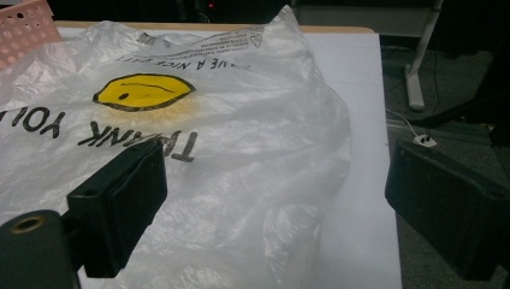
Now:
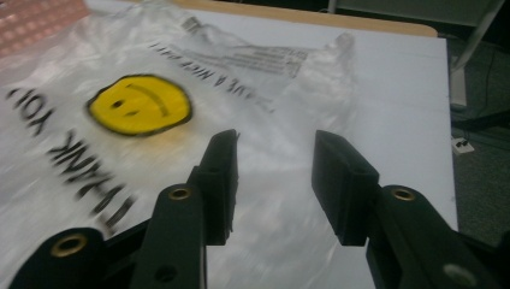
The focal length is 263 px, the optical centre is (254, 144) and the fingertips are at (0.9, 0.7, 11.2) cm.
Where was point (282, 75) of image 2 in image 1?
[248, 48]
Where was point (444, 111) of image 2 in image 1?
[378, 84]
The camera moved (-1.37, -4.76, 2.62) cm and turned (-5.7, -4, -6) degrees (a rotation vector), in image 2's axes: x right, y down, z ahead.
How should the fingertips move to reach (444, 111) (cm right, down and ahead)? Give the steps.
In image 1: (378, 84)
Lens distortion: small
With the camera's turn undone = (378, 84) rotated by (5.7, 4, 6) degrees = (412, 68)
Shift in y = 68 - 111 = -43 px
Pixels from centre = 68 - 144 = -76 px
Depth = (focal length * move down - pixels from centre * move ahead) / shift = (263 * (-4.76) - (-76) * 2.62) / (-43) = (-1251.88 - (-199.12)) / (-43) = -1052.76 / (-43) = 24.5 cm
Right of the camera: about 18.0 cm
Down from the camera: about -3.1 cm
From the fingertips = (right, down, depth) - fingertips = (18.0, -3.1, 24.5) - (0.9, 0.7, 11.2) = (17.1, -3.8, 13.3) cm
Between the fingers? no
